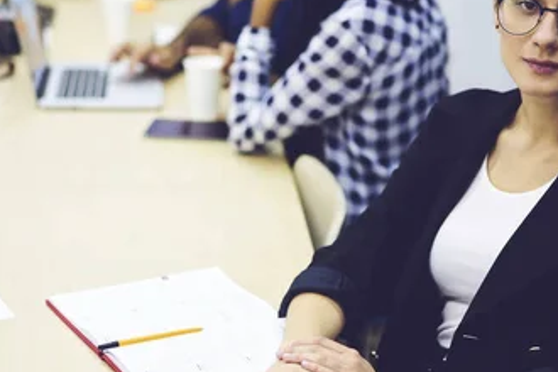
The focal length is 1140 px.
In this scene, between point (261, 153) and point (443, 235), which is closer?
point (443, 235)

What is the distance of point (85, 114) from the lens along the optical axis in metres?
2.47

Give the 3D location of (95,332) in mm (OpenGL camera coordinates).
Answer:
(-241, -192, -1499)

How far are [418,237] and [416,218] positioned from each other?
1.1 inches

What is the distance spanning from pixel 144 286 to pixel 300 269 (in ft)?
0.81

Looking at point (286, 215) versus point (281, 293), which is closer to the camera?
point (281, 293)

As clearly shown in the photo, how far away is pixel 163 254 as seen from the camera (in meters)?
1.76

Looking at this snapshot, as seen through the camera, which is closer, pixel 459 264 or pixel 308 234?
pixel 459 264

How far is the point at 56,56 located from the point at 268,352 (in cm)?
164

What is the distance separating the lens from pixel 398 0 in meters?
2.12

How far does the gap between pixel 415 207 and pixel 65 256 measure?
54 centimetres

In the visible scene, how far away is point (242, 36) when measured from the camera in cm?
243

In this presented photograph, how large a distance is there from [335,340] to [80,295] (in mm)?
370

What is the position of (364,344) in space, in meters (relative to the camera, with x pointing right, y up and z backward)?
(0.14, -0.25, -1.84)

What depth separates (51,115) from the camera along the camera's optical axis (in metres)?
2.45

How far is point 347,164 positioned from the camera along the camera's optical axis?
224 cm

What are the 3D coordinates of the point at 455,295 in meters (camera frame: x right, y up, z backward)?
(0.25, -0.15, -1.63)

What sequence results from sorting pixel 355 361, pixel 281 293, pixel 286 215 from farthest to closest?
pixel 286 215 → pixel 281 293 → pixel 355 361

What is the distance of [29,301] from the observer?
1.60 m

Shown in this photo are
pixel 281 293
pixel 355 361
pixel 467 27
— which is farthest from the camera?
pixel 467 27

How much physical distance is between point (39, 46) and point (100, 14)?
29.1 inches

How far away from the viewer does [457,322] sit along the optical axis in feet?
5.31

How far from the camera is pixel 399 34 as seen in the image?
6.95 ft
